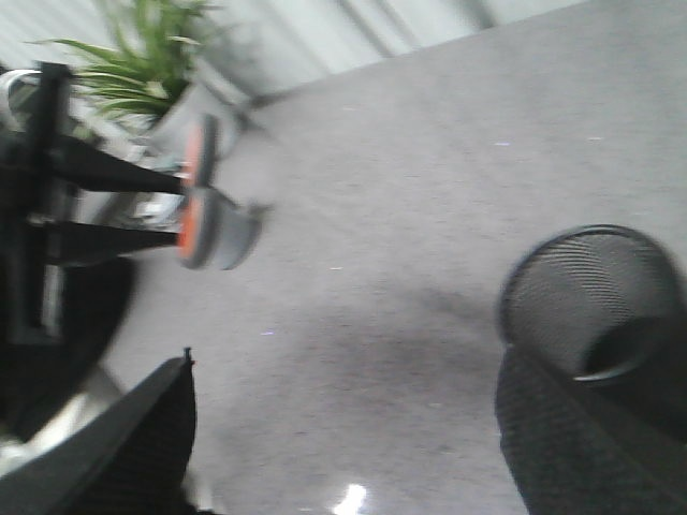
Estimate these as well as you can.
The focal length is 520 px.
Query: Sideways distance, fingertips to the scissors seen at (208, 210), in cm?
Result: 7.7 cm to the left
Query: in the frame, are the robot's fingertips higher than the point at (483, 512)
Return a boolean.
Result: True
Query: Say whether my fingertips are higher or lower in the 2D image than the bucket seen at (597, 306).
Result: Lower
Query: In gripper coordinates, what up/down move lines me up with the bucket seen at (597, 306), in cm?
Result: 7.9 cm down
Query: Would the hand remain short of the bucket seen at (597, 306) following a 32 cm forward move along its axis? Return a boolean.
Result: False
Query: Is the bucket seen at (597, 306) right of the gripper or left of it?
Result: Right
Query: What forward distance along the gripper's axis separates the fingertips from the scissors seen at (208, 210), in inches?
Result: 7.5 in
